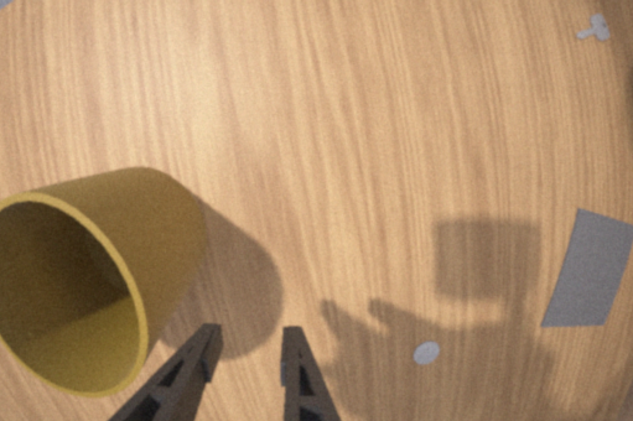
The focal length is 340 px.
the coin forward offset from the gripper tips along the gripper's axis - 103 millimeters.
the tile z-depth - 223 millimeters.
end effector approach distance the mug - 65 millimeters.
